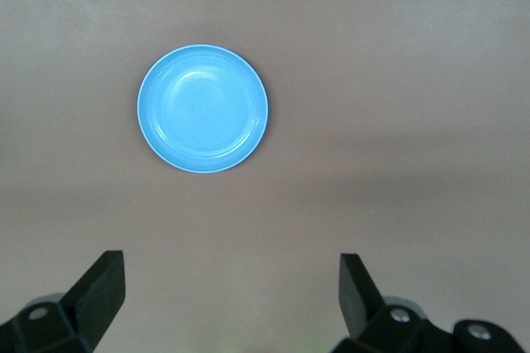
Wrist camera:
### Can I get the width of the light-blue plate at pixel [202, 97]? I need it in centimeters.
19.8

